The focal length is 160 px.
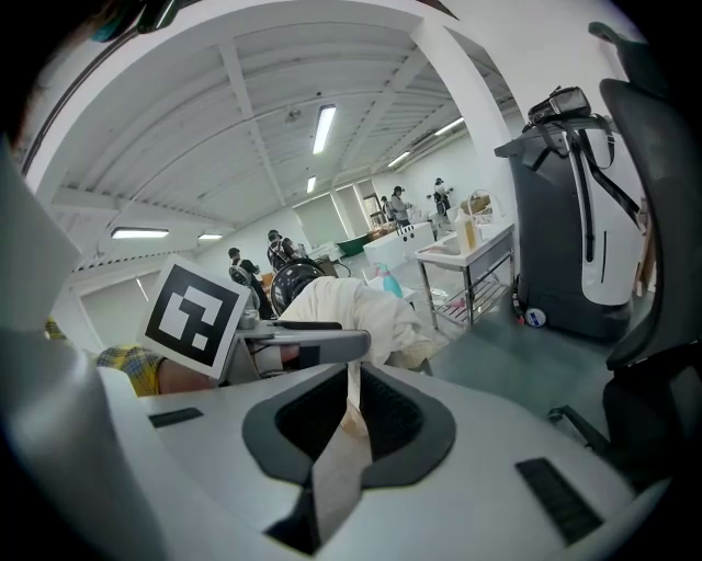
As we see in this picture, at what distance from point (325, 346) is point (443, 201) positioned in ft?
19.27

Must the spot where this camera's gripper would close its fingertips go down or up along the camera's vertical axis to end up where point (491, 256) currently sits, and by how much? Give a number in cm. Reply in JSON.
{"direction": "up", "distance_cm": 22.1}

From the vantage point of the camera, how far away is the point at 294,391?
6.5 cm

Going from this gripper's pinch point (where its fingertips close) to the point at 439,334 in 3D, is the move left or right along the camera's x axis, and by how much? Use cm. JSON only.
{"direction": "right", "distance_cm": 82.7}

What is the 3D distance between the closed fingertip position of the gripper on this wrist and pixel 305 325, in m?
0.08

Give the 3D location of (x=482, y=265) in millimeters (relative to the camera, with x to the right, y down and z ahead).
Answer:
(814, -105, 873)

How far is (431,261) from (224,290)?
3.792ft

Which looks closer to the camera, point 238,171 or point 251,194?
point 238,171

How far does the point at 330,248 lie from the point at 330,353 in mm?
5441

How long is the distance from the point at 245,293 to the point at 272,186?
4.57m

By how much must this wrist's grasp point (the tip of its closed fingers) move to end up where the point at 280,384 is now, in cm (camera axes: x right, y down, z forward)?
(-2.8, -0.3, -3.6)

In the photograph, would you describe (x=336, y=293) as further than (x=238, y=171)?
No

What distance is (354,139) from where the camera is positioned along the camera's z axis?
114.57 inches

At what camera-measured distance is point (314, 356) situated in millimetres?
138

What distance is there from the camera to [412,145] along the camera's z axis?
3.99 metres

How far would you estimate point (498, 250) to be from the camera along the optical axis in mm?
897

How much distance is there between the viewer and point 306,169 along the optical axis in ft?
11.59

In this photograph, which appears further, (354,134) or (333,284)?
(354,134)

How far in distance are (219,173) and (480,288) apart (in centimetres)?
386.5

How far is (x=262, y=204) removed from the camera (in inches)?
164.81

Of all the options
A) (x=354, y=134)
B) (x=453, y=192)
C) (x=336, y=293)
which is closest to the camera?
(x=336, y=293)

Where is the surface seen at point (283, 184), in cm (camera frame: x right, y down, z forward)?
(-176.4, -254.7, 375.2)

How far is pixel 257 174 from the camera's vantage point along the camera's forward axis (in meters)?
2.67

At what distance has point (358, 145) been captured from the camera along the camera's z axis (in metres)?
2.99

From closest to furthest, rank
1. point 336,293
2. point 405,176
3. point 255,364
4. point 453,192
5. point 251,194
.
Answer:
point 255,364, point 336,293, point 251,194, point 453,192, point 405,176

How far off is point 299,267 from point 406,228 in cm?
308.6

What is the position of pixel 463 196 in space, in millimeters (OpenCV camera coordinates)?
(3305, -2542, 4017)
